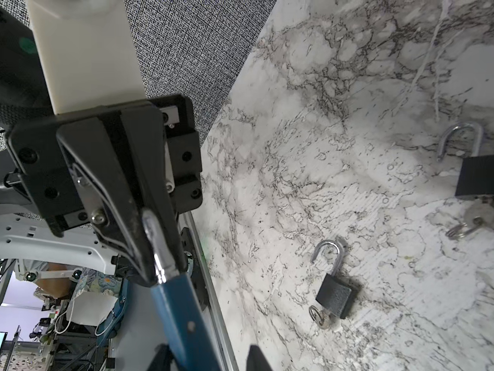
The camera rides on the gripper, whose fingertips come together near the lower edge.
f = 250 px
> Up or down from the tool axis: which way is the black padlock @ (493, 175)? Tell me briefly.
You'd move up.
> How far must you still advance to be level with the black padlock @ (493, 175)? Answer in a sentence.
In the pointing direction, the distance still to close between the jaws and the black padlock @ (493, 175) is 9.7 cm.
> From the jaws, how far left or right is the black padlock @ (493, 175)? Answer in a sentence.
Relative to the jaws, the side-to-side position of the black padlock @ (493, 175) is 19.0 cm right.
